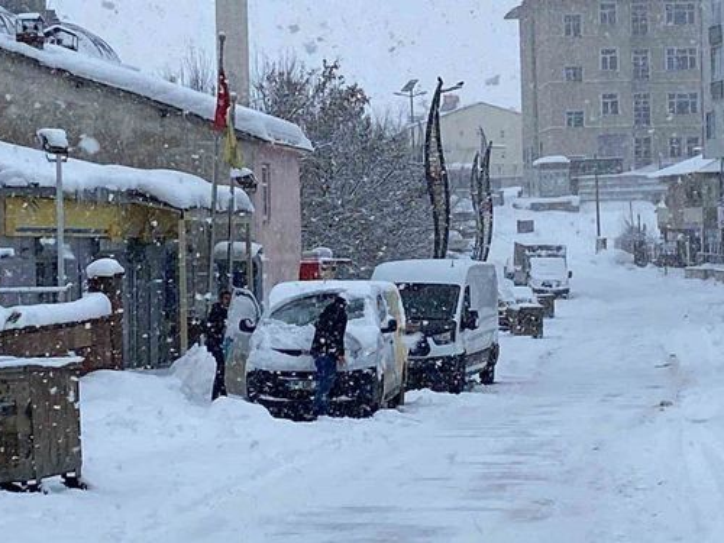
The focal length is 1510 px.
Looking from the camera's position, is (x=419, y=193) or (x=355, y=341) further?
(x=419, y=193)

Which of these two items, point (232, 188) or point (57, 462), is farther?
point (232, 188)

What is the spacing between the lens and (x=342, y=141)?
57661 mm

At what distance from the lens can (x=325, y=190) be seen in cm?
5586

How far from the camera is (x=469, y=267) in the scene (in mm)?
26274

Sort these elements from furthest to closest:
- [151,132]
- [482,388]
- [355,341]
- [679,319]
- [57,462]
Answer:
[679,319] > [151,132] > [482,388] > [355,341] > [57,462]

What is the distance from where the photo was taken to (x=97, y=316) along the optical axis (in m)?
21.8

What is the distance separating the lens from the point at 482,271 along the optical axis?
91.0ft

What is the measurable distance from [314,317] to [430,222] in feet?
131

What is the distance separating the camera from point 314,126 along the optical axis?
58.9 meters

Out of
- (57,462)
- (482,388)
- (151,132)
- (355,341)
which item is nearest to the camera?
(57,462)

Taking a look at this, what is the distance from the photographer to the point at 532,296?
53.6m

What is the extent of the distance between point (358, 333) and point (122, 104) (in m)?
15.9

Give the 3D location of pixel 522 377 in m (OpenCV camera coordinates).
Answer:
(3.22, 2.12, 30.35)

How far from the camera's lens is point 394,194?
186ft

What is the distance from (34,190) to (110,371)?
433cm

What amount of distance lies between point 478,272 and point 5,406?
648 inches

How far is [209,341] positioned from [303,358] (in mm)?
1649

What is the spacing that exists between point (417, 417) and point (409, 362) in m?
5.10

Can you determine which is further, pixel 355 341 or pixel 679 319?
pixel 679 319

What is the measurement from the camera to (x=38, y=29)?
1293 inches

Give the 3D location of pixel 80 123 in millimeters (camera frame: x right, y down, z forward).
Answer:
(-6149, -3226, 33226)

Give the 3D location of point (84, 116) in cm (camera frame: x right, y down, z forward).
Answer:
(-607, -339, 3332)
